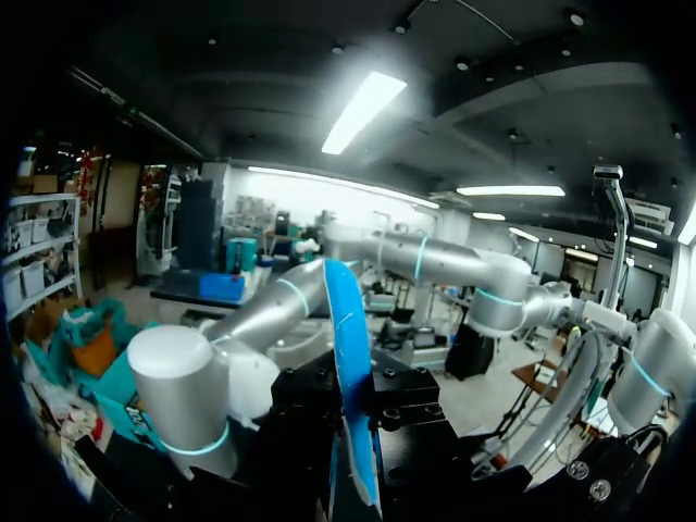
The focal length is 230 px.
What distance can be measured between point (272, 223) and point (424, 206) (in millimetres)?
4503

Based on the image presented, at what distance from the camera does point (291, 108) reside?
320.3cm

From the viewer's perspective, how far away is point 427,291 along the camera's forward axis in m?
2.235

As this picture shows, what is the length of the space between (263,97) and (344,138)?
1782 mm

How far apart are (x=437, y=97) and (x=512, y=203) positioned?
12.818ft

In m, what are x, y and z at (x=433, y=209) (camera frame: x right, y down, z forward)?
(2.347, -1.884, 6.767)

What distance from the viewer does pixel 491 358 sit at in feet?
6.873

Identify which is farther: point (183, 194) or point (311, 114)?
point (311, 114)

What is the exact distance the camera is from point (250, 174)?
5.317m

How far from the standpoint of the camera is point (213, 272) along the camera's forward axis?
5.022 ft

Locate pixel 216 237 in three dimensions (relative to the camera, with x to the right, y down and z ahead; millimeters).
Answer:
(-1135, -256, 1584)

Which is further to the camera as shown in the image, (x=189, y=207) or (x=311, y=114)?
(x=311, y=114)

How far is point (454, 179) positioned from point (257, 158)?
207.64 inches

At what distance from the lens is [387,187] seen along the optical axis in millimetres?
6040

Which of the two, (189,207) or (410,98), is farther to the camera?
(410,98)

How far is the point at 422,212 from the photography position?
22.057ft

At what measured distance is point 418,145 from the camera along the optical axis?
4045 millimetres

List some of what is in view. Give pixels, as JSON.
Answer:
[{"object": "insole", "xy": [350, 371]}]
